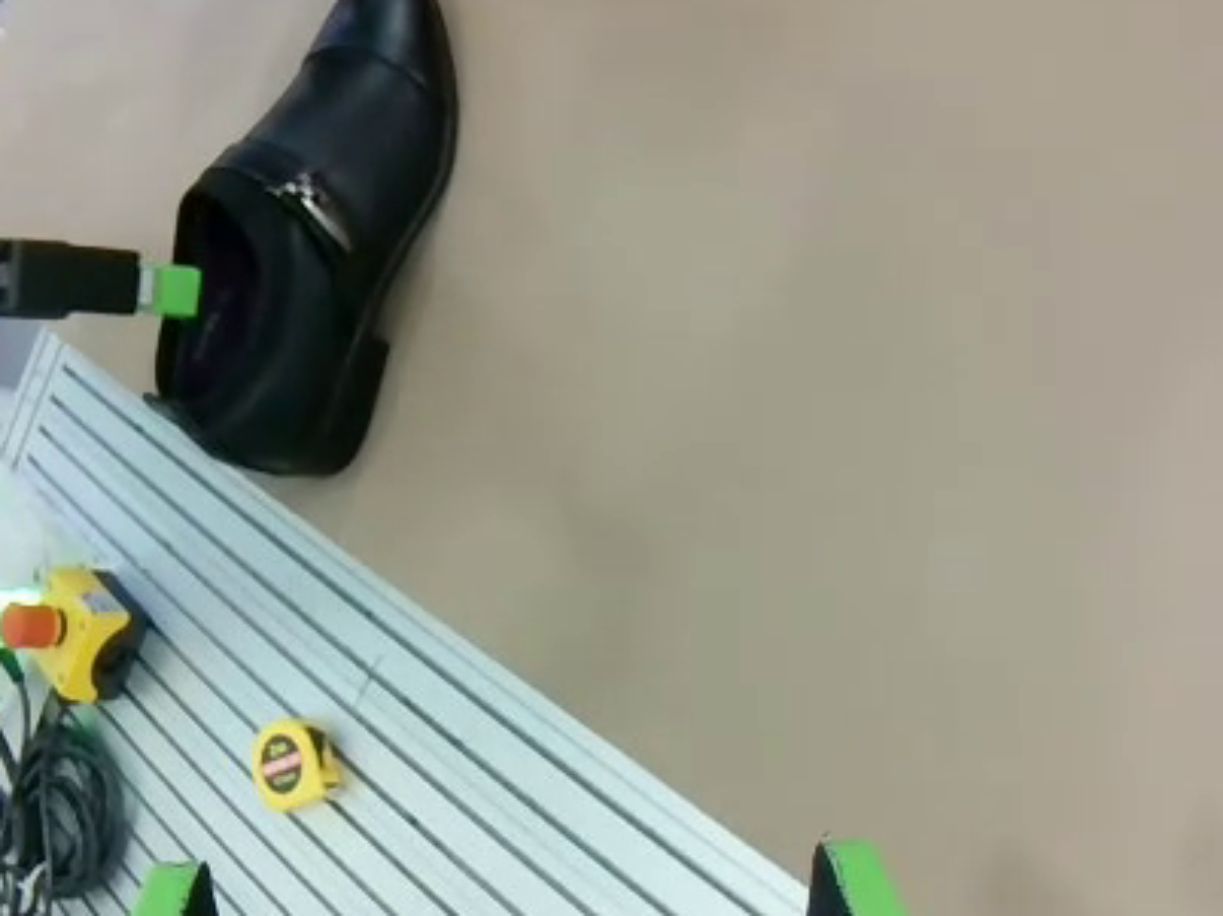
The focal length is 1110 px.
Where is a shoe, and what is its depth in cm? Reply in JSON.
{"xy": [302, 220], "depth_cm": 46.7}
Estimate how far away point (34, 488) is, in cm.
95.0
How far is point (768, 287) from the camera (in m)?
0.418
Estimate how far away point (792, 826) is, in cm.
39.6
